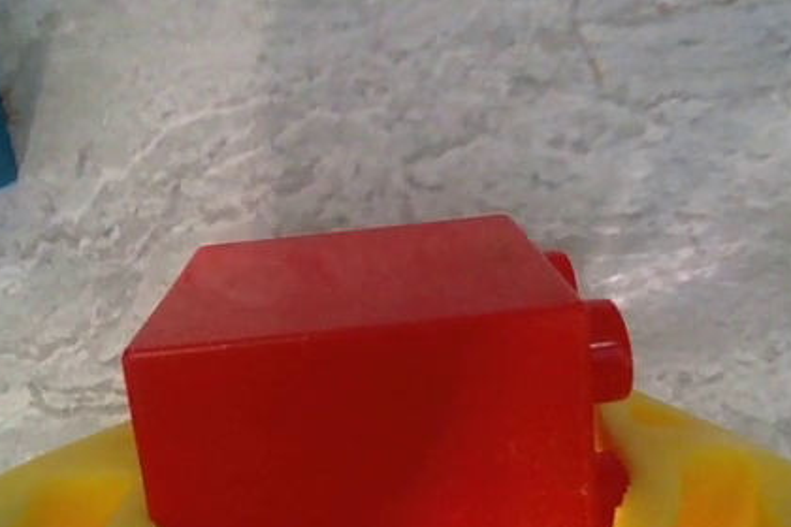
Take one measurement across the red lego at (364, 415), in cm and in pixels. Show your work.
True size: about 3.8 cm
Edges: (132, 415), (594, 415)
Size in the image = 594 - 132 = 462 px
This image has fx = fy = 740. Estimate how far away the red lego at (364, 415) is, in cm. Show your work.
Distance from the camera = focal length * true size / size in the image = 740 * 3.8 / 462 = 6.1 cm
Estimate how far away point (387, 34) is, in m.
0.09
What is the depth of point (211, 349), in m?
0.06
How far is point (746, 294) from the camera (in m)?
0.10
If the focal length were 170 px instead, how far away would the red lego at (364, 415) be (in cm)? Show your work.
Distance from the camera = focal length * true size / size in the image = 170 * 3.8 / 462 = 1.4 cm
